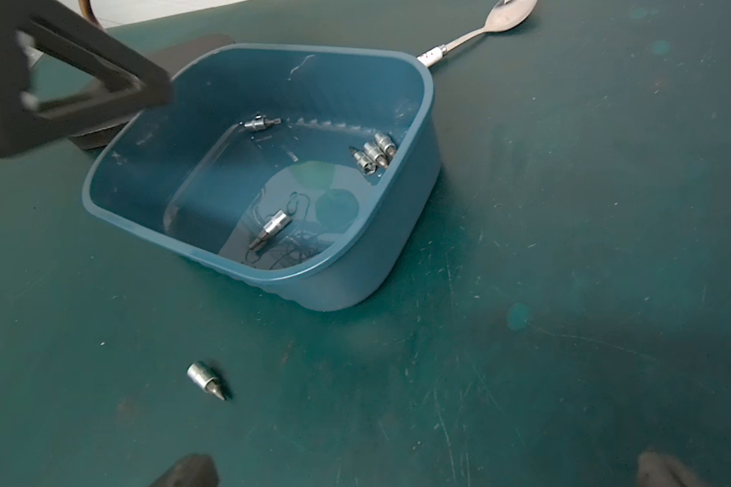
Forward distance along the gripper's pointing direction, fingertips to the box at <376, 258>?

0.161 m or so.

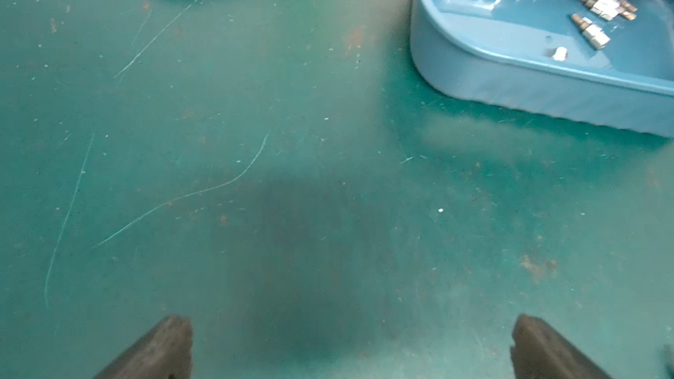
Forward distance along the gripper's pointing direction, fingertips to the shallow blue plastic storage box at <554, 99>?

0.134 m or so.

